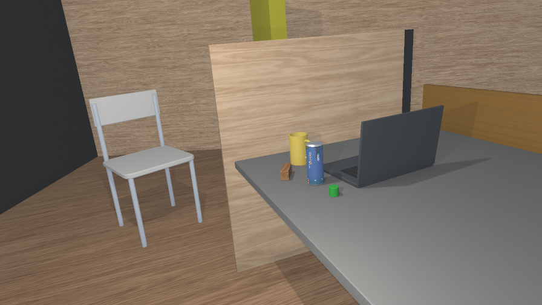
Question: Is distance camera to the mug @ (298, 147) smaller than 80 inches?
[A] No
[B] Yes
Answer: B

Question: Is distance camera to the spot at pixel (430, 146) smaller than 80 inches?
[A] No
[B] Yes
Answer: B

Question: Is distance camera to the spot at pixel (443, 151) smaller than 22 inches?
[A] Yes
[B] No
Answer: B

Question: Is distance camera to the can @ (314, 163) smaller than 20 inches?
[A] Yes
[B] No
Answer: B

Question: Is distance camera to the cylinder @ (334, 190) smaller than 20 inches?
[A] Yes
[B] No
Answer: B

